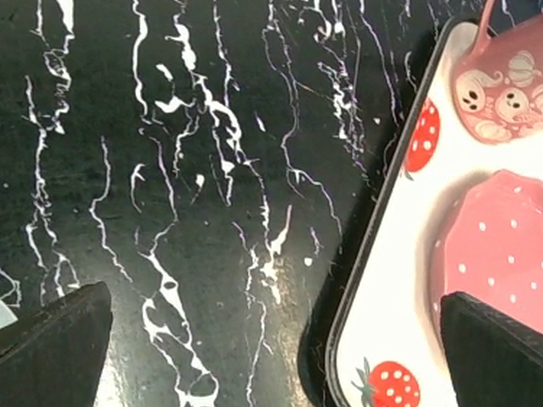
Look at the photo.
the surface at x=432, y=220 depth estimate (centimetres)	43.2
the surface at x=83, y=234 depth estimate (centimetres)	30.2
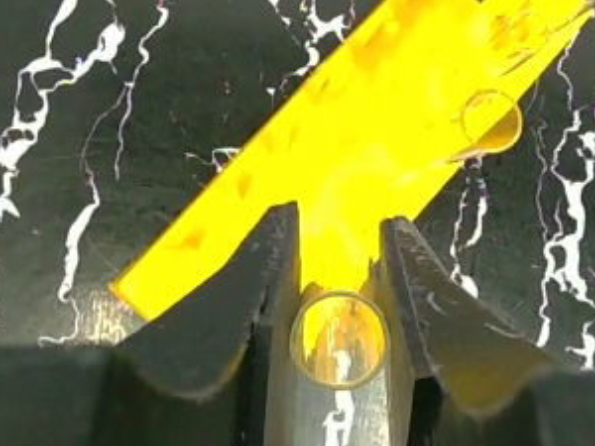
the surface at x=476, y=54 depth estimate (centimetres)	31.1
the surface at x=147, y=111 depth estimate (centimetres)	39.4
